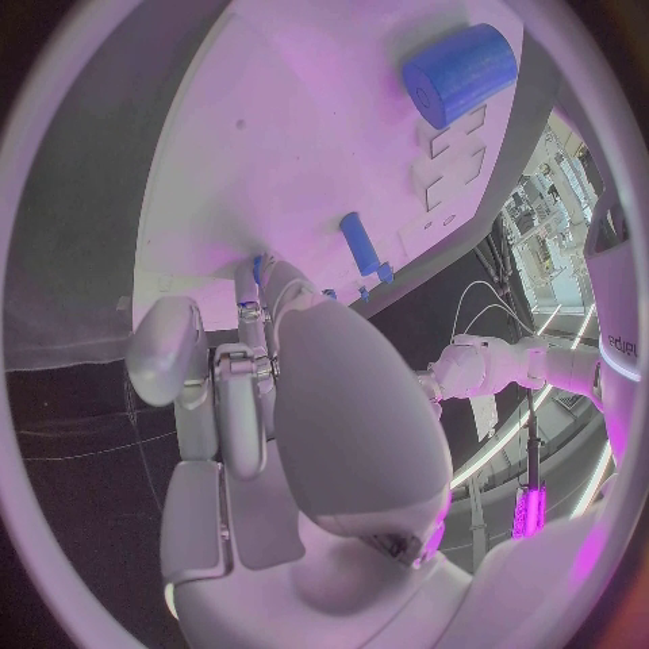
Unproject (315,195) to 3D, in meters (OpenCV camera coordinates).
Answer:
(-0.001, -0.070, 0.114)

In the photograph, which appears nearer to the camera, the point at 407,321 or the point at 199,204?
the point at 199,204

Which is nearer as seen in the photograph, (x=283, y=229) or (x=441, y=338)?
(x=283, y=229)

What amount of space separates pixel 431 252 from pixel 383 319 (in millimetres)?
435

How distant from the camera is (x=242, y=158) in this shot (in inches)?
2.84

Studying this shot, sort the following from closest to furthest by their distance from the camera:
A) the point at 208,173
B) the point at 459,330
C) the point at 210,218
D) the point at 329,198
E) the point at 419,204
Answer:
1. the point at 208,173
2. the point at 210,218
3. the point at 329,198
4. the point at 419,204
5. the point at 459,330

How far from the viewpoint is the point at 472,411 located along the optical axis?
34.50 inches

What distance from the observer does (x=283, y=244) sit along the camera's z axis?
14.3cm

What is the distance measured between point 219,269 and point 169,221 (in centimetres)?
5.7

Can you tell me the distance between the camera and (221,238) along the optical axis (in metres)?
0.108

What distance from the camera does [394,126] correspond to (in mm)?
82

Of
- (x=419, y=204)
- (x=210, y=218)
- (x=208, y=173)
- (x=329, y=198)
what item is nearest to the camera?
(x=208, y=173)

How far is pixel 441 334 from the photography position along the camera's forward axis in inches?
26.11

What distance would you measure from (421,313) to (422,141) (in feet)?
2.314

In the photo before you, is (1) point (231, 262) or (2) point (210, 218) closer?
(2) point (210, 218)

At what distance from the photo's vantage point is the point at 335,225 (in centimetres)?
15.1

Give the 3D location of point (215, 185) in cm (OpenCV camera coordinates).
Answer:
(-5.3, -5.7, 7.6)

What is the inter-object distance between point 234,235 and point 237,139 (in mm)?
57

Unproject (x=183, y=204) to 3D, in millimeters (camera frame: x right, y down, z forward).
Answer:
(-71, -51, 74)

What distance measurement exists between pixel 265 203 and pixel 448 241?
15.85 inches

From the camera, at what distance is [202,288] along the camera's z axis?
0.142 meters

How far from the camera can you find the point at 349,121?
0.244ft

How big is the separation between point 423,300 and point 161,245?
0.812 m
